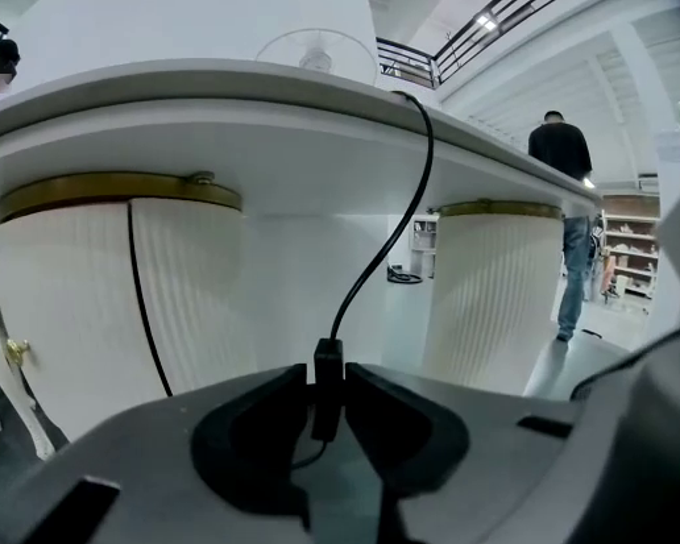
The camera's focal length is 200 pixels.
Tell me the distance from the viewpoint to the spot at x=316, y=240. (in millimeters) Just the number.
618

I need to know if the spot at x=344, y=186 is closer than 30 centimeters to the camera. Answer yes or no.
Yes.

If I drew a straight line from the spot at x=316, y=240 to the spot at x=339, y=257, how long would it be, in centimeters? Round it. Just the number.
9

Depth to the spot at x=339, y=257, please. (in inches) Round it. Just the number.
25

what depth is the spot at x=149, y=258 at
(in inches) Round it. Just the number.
5

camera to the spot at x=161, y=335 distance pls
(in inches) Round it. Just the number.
5

